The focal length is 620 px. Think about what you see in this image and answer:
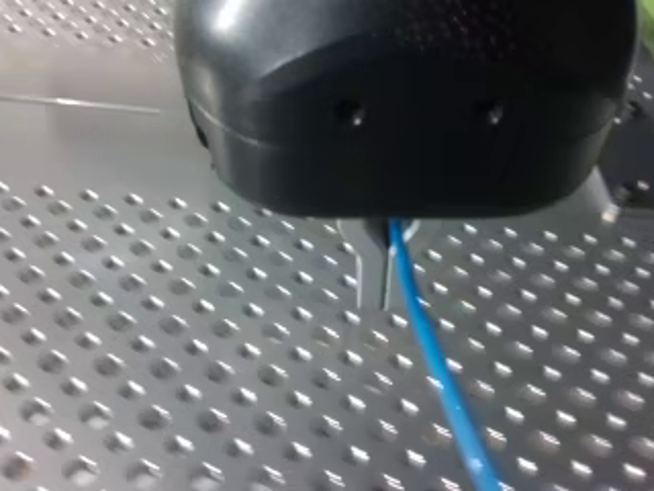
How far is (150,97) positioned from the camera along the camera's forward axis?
1.152ft

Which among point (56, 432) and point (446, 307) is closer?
point (56, 432)

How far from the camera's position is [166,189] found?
11.85 inches

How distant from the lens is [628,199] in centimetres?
32.1

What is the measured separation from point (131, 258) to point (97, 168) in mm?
64

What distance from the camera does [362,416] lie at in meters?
0.23

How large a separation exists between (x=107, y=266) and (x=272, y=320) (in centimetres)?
7.5

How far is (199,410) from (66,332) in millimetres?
62

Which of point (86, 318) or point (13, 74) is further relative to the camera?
point (13, 74)

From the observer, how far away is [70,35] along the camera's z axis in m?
0.39

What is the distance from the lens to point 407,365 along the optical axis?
245 mm

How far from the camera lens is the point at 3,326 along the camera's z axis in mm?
239

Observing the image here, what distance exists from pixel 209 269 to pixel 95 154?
95 millimetres

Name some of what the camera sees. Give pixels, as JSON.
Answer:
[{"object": "blue cable", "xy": [434, 369]}]

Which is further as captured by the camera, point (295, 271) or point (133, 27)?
point (133, 27)

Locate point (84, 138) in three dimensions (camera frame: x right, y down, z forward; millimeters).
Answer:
(-123, -54, 321)

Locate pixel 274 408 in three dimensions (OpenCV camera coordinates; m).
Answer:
(-0.019, 0.059, 0.225)

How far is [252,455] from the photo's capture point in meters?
0.21
